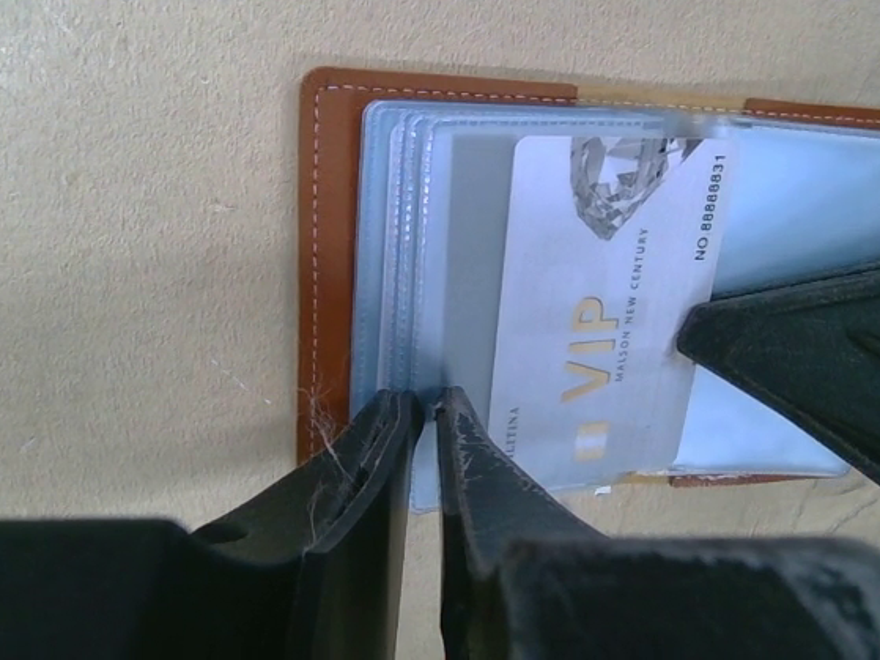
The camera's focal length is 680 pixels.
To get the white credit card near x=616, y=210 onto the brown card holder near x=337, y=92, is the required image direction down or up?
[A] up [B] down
A
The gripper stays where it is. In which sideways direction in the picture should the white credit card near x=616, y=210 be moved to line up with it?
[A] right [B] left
B
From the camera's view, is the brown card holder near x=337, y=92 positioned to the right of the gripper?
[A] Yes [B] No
B
